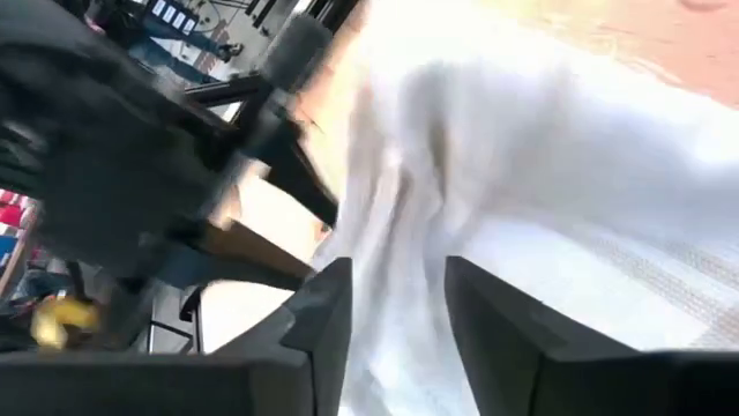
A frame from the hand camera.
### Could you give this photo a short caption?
Robot grippers handling white cloth

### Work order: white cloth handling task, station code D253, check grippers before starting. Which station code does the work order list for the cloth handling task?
The work order lists station code D253.

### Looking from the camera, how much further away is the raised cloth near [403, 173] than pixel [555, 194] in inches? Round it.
about 3 inches

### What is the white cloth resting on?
a light wooden-looking tabletop

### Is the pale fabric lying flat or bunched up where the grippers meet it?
bunched up

